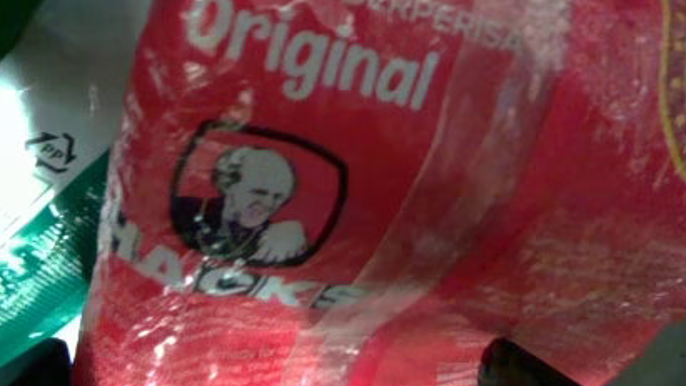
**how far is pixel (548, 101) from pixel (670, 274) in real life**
Roughly 4 centimetres.

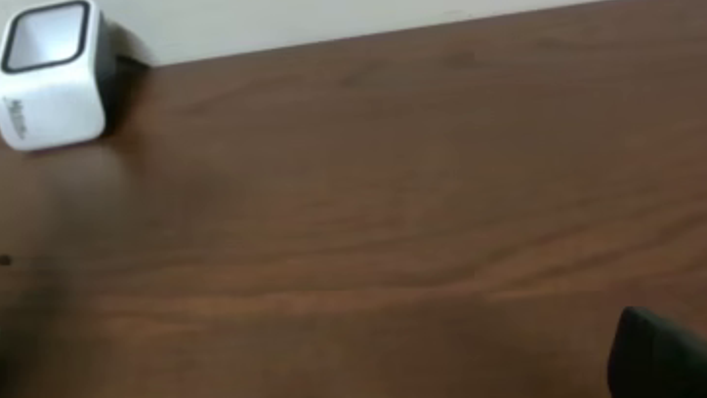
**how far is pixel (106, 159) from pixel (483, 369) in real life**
Roughly 32 centimetres.

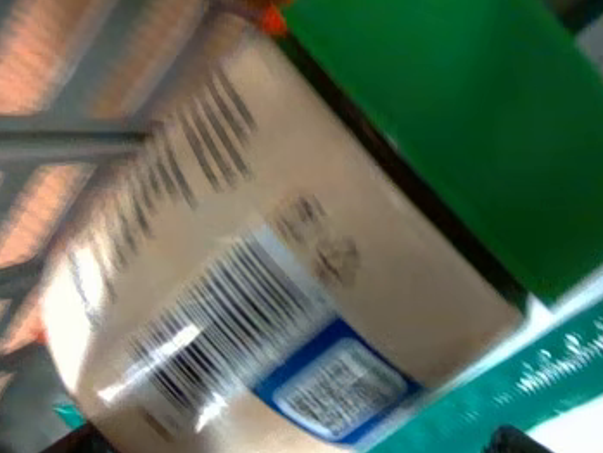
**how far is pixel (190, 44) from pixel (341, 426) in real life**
Roughly 7 centimetres.

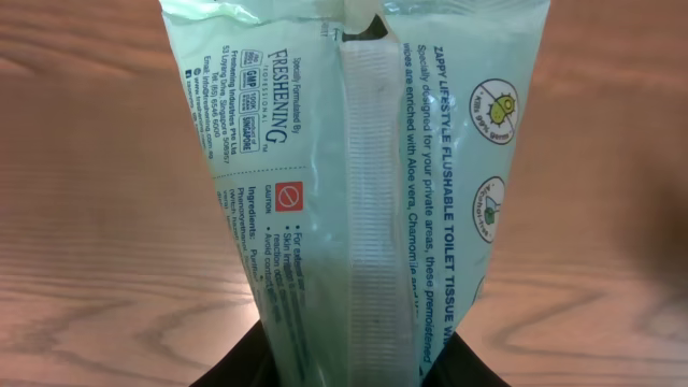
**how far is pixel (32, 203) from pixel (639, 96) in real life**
Roughly 51 centimetres.

